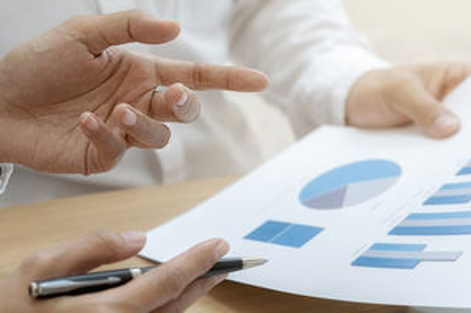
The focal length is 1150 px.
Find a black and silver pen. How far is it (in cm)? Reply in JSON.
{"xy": [122, 277], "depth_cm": 65.5}
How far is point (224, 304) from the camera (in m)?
0.817
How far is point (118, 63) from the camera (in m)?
0.885
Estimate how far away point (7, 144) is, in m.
0.881
